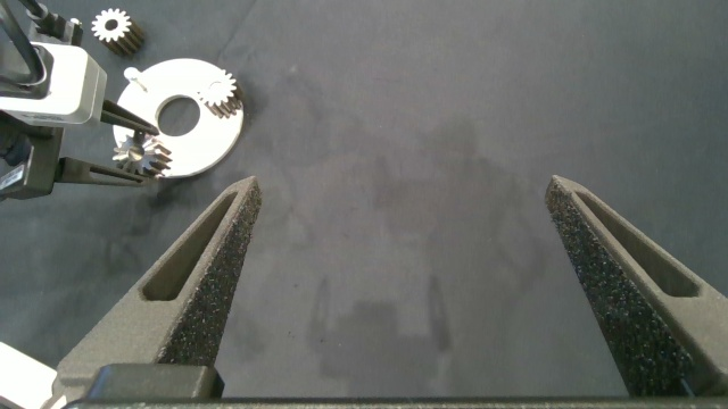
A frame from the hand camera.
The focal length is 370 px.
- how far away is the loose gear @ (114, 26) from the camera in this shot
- 41.6 cm
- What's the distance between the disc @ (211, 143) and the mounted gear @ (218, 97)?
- 5.0 cm
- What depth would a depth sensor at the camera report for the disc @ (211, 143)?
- 39.5 cm
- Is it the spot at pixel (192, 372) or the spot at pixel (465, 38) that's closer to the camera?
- the spot at pixel (192, 372)
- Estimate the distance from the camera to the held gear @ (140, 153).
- 36.4 cm
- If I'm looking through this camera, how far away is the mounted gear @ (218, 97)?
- 39.0 cm
